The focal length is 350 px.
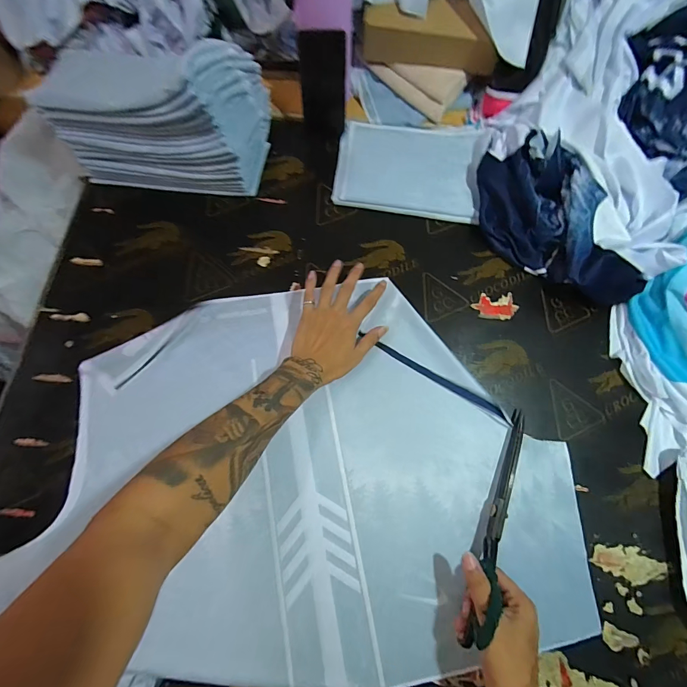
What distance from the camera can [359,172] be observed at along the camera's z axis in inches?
25.56

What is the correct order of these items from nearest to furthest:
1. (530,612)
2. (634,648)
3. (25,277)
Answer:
(530,612) < (634,648) < (25,277)

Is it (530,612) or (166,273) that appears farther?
(166,273)

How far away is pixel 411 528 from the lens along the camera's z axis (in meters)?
0.476

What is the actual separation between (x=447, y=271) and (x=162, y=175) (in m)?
0.520

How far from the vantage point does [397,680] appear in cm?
41.9

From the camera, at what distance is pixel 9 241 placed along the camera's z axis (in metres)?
0.664

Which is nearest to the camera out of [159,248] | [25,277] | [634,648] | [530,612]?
[530,612]

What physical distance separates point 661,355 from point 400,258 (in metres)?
0.418

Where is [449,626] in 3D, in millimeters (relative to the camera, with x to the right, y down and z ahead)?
(132, 354, 437)

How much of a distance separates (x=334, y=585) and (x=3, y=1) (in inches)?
42.31

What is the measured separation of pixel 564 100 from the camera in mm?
588

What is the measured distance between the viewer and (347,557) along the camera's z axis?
46.3 centimetres

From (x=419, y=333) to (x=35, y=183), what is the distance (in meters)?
0.780

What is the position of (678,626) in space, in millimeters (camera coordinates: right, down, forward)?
(421, 356, 439)

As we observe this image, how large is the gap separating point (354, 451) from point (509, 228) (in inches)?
17.33

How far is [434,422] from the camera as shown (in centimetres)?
51.2

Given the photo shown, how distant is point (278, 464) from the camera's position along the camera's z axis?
1.633 feet

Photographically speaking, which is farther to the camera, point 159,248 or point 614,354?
point 159,248

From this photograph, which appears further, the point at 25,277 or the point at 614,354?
the point at 25,277

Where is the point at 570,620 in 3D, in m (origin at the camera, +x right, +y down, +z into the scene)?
(0.288, 0.351, 0.443)

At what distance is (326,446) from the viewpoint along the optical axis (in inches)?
19.89

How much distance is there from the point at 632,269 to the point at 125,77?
816 millimetres
